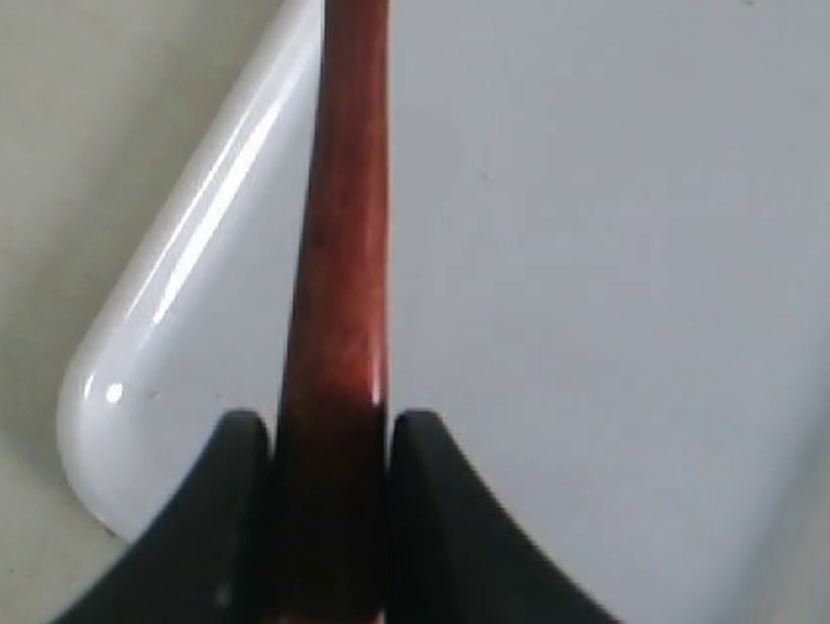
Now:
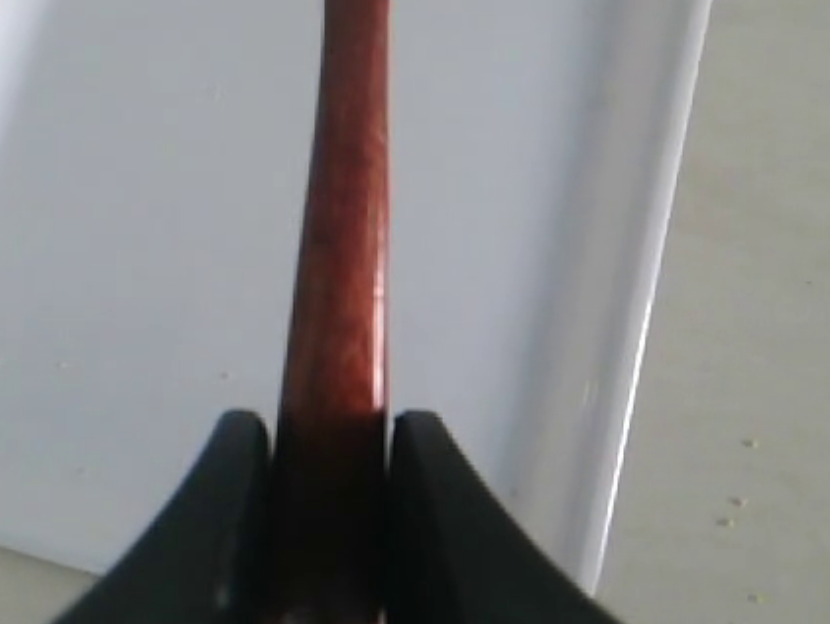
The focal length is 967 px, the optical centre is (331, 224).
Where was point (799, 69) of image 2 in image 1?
out of view
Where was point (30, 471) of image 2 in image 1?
hidden
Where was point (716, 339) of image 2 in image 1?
out of view
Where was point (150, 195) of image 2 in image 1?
[407, 269]
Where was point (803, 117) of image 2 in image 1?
out of view
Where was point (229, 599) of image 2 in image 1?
on the gripper
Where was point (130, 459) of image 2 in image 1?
hidden
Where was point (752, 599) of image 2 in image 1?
out of view
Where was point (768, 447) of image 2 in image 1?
out of view
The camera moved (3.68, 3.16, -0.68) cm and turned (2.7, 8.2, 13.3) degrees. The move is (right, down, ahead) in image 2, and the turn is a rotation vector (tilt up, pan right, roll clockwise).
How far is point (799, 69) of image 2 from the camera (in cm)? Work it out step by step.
In image 1: out of view, so can't triangulate
Estimated depth: about 27.7 cm
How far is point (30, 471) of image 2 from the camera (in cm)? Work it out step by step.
In image 1: hidden, so can't triangulate
Estimated depth: about 24.9 cm
